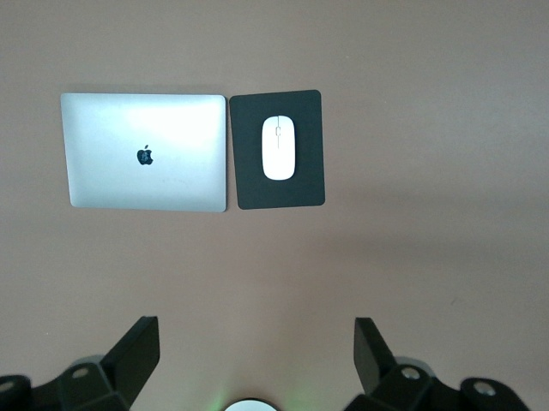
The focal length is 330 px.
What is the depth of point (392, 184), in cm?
61.4
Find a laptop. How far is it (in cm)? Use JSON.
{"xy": [144, 152], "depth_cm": 61.5}
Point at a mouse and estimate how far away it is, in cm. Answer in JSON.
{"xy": [278, 147], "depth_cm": 59.2}
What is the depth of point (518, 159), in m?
0.595
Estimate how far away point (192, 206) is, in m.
0.633
